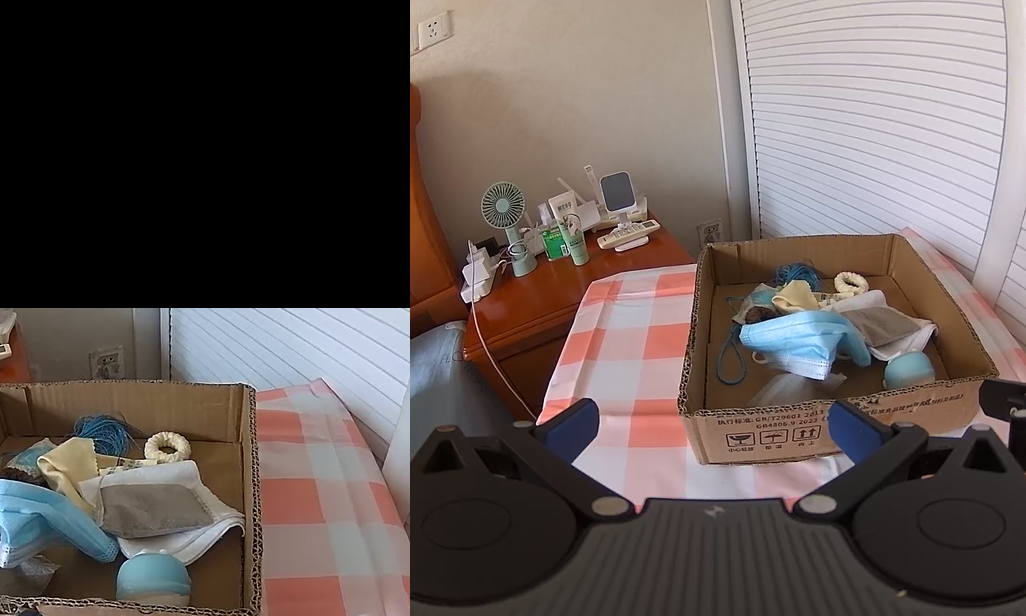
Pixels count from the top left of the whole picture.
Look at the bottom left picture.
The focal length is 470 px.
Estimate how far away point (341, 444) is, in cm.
46.7
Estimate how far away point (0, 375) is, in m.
0.71
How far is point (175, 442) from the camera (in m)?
0.43
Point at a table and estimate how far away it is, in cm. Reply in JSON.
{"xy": [348, 518], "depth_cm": 38.9}
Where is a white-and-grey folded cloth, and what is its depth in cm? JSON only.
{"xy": [165, 512], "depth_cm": 33.5}
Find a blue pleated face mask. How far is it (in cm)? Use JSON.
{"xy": [28, 509], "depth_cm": 26.5}
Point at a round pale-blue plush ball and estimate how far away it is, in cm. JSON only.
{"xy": [153, 578], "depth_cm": 27.5}
